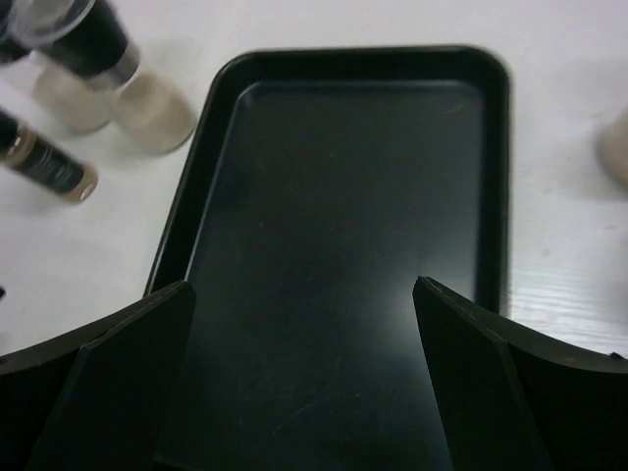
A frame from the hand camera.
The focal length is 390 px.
<question>whats the distance gripper tips -> the tray at pixel 353,196
(Unit: cm) Answer in JSON.</question>
<answer>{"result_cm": 15.7}</answer>
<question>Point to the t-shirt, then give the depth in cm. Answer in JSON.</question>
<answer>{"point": null, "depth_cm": null}</answer>
